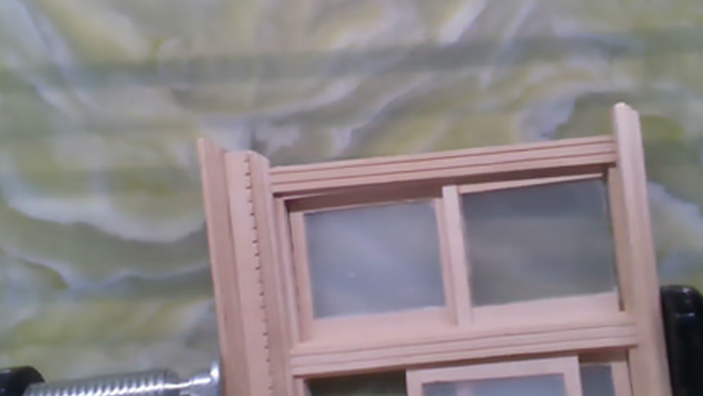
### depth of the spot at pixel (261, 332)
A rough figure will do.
25 cm

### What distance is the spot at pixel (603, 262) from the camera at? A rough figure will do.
25 cm

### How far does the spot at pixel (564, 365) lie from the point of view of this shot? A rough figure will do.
24 cm

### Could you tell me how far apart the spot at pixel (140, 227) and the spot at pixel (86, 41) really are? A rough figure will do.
7 cm

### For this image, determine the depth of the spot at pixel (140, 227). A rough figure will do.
28 cm

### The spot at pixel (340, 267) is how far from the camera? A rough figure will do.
27 cm

